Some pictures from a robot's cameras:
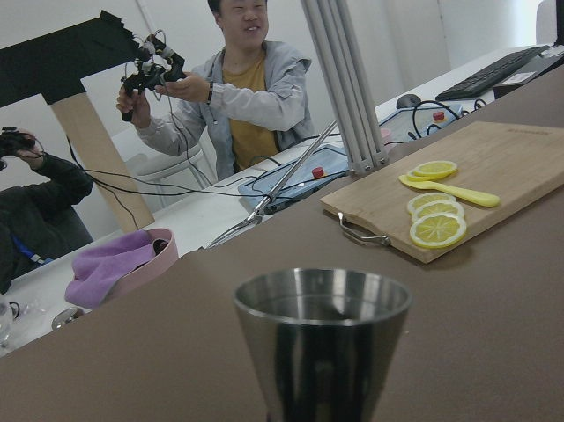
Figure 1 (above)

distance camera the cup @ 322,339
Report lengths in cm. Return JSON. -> {"value_cm": 12}
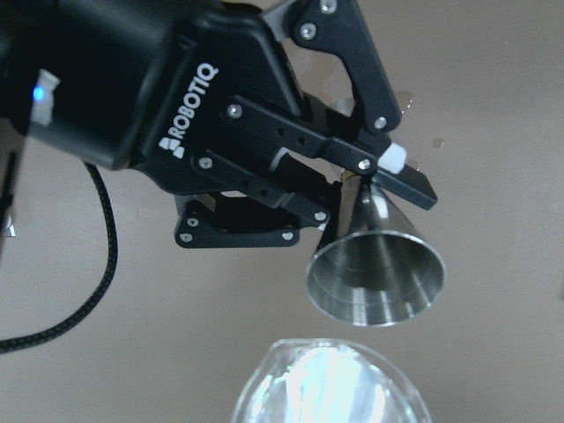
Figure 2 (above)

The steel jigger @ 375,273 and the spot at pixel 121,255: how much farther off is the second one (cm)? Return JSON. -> {"value_cm": 27}
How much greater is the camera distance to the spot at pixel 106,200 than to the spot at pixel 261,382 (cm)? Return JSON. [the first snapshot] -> {"value_cm": 98}
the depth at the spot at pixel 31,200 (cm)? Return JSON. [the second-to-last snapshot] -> {"value_cm": 135}
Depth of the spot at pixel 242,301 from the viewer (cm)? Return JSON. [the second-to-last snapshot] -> {"value_cm": 14}
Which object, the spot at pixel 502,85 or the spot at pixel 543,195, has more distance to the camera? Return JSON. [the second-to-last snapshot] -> {"value": "spot at pixel 502,85"}
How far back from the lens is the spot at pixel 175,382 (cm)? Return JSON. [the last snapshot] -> {"value_cm": 47}
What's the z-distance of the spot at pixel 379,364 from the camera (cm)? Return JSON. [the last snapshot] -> {"value_cm": 42}
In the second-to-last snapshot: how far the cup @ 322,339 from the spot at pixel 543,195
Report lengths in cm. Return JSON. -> {"value_cm": 46}
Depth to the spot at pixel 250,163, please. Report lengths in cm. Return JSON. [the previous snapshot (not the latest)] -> {"value_cm": 146}
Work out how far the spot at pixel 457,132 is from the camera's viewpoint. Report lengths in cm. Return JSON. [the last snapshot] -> {"value_cm": 34}
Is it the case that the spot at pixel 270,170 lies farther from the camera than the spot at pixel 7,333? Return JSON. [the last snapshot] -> {"value": false}
